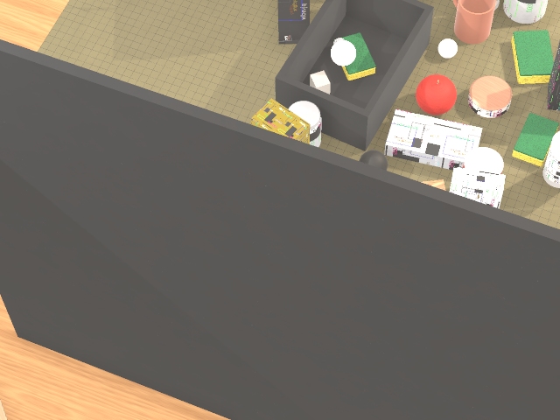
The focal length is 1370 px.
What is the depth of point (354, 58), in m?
2.73
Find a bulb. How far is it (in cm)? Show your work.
Location: (343, 52)
Opposite edges: (337, 64), (348, 41)
Size in the image = sqrt((348 - 337)^2 + (64 - 41)^2) = 25 px
Actual size: about 5.0 cm
Distance from the camera = focal length * actual size / size in the image = 1370 * 5.0 / 25 = 274.0 cm
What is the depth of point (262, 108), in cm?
256.1
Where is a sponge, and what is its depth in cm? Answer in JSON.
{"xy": [360, 60], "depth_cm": 278.0}
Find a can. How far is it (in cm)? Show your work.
Location: (489, 96)
Opposite edges: (468, 97), (511, 97)
Size in the image = 511 - 468 = 43 px
Actual size: about 8.5 cm
Distance from the camera = focal length * actual size / size in the image = 1370 * 8.5 / 43 = 270.8 cm
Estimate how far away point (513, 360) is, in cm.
237.6
